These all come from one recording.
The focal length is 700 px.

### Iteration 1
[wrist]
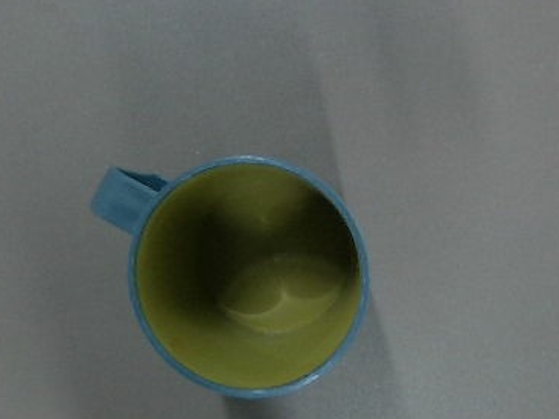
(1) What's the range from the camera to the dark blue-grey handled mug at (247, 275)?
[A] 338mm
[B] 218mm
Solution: [A]

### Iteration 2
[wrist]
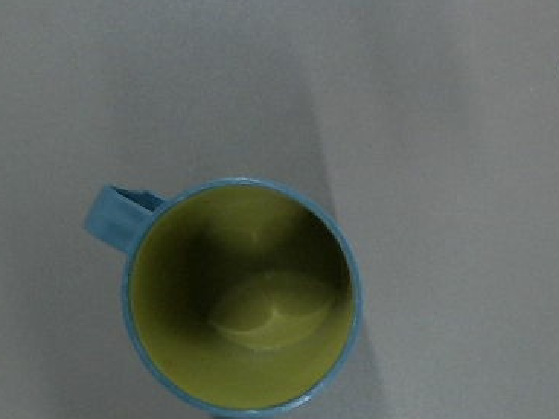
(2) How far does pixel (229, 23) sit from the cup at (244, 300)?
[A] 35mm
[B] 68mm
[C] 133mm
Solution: [C]
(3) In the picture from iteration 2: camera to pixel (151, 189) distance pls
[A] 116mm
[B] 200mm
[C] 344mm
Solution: [C]
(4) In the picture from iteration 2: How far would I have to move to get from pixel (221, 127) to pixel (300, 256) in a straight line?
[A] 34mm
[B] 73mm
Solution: [B]
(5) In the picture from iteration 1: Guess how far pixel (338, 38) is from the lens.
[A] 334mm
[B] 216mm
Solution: [A]
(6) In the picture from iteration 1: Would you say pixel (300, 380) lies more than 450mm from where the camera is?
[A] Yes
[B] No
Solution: [B]
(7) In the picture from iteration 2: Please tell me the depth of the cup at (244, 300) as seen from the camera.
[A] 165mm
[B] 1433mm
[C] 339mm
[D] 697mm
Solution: [C]
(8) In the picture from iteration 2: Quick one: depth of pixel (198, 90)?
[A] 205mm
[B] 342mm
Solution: [B]
